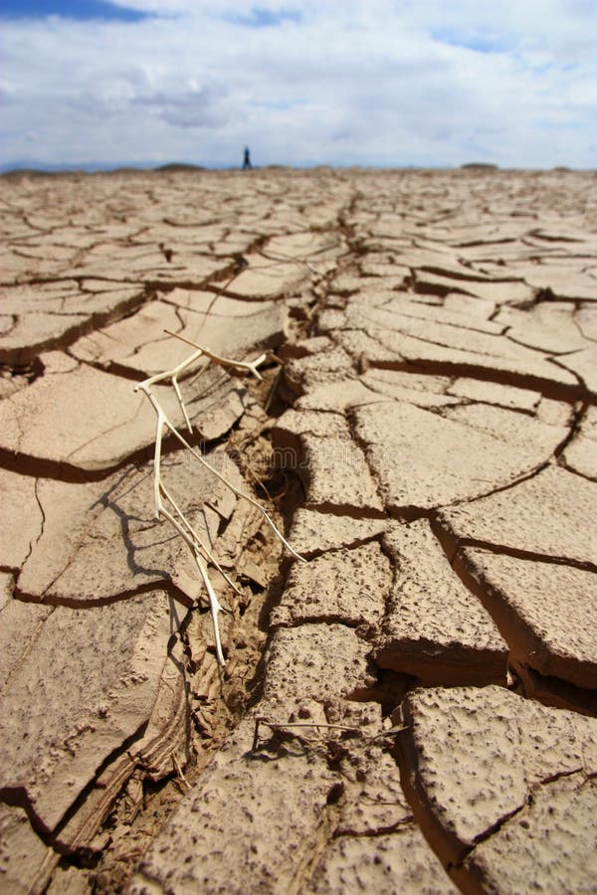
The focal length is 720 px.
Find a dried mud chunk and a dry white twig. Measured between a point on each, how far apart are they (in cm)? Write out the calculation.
Dried mud chunk: pixel (121, 530), depth ≈ 54.5 cm
Dry white twig: pixel (164, 494), depth ≈ 56.4 cm
Gap in the image plane ≈ 3.8 cm
Depth gap = 56.4 - 54.5 = 1.9 cm
Total distance = √(gap in the image plane² + depth gap²) = √(3.8² + 1.9²) = 4.2 cm
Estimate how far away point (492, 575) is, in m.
0.479
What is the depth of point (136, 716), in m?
0.414
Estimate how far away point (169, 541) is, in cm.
52.2
